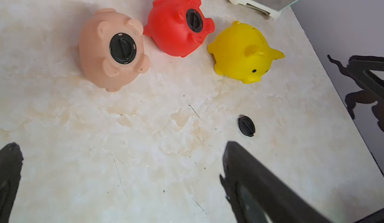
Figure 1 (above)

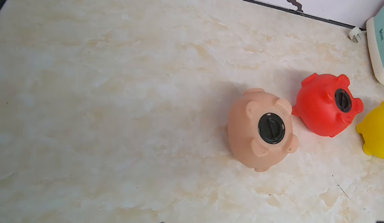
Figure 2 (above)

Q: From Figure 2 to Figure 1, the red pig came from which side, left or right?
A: right
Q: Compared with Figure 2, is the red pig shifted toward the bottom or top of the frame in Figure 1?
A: top
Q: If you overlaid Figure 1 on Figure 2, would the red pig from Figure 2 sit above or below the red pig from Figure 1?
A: below
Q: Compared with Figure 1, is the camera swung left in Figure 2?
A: yes
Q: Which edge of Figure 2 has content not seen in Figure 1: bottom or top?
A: top
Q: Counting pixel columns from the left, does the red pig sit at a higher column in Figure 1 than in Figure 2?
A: no
